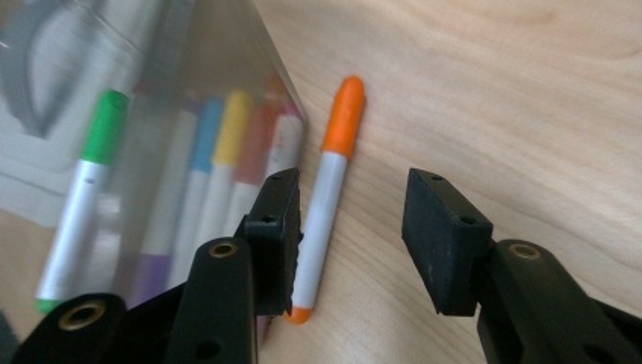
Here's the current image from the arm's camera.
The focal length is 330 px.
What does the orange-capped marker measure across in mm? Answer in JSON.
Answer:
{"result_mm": 14}
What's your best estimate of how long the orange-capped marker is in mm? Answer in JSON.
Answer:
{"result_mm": 134}
